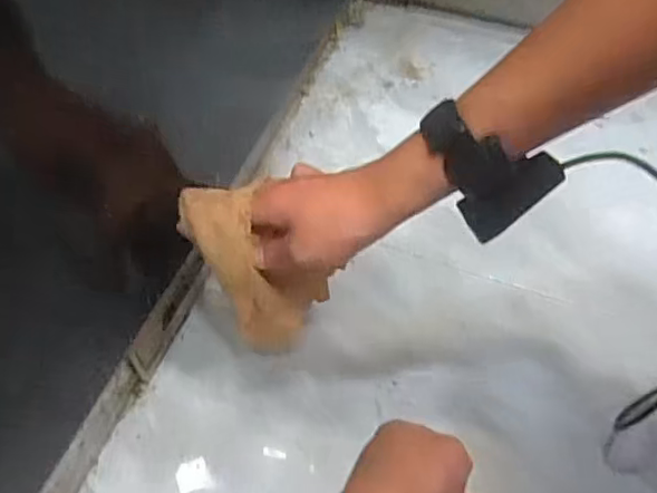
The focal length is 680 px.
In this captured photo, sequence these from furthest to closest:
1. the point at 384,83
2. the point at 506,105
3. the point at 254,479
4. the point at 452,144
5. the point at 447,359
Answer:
the point at 384,83 → the point at 447,359 → the point at 254,479 → the point at 452,144 → the point at 506,105

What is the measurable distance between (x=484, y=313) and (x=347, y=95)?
0.326 metres

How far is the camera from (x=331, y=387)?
59.5 cm

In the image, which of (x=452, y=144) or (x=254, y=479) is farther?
(x=254, y=479)

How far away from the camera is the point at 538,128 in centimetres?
39.4

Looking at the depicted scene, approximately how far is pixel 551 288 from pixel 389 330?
6.49 inches

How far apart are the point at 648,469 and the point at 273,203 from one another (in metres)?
0.374

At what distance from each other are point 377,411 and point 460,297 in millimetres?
144

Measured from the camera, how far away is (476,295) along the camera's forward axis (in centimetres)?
65.2

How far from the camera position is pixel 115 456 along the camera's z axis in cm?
56.3

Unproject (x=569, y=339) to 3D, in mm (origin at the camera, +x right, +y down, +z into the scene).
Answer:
(220, 85, 620)

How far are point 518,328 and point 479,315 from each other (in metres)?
0.037

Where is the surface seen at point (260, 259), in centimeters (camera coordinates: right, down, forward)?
(-4.9, 0.9, 48.7)

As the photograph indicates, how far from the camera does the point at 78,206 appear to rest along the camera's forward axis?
2.040 feet

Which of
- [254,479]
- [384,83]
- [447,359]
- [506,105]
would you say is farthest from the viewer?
[384,83]

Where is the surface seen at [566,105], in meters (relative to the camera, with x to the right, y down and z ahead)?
(0.134, -0.080, 0.382)

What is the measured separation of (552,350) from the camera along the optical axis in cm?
61.4

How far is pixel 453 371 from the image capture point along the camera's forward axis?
601 mm

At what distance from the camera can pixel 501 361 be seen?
0.607m

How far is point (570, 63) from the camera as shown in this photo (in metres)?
0.367

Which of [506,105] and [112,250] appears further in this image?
[112,250]

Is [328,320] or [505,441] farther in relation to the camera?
[328,320]

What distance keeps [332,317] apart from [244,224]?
0.188 meters
